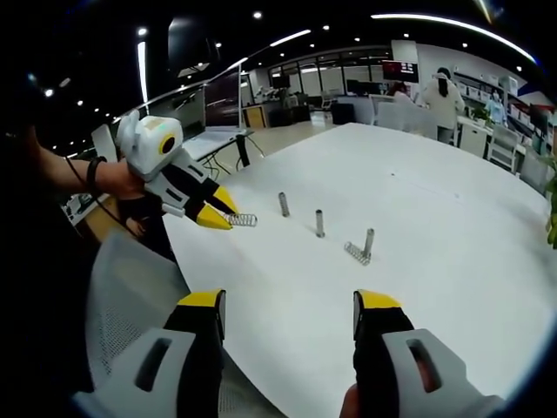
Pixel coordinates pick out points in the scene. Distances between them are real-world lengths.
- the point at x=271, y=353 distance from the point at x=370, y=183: 455 millimeters
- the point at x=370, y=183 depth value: 463 millimeters
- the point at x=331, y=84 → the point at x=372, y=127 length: 4966 millimeters
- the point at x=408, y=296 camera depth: 210 millimeters
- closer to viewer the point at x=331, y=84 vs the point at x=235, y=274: The point at x=235, y=274
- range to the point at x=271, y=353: 191 millimeters
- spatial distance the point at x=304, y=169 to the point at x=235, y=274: 406 millimeters
